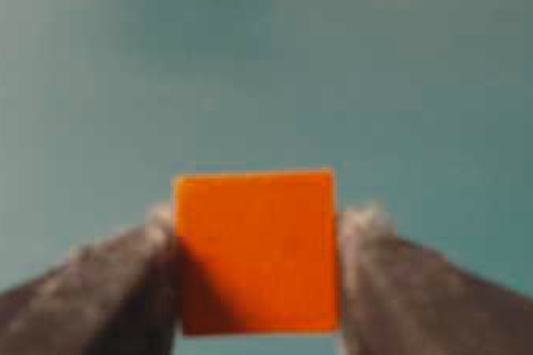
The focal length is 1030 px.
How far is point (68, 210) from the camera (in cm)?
35.6
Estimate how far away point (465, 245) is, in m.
0.365
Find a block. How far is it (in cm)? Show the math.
Pixel: (256, 234)
Endpoints: (254, 173), (260, 334)
Size in the image = √((260 − 254)² + (334 − 173)²) = 161 px
Actual size ≈ 2.4 cm
Depth = focal length × actual size / size in the image = 1030 × 2.4 / 161 = 15.4 cm
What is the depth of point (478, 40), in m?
0.394
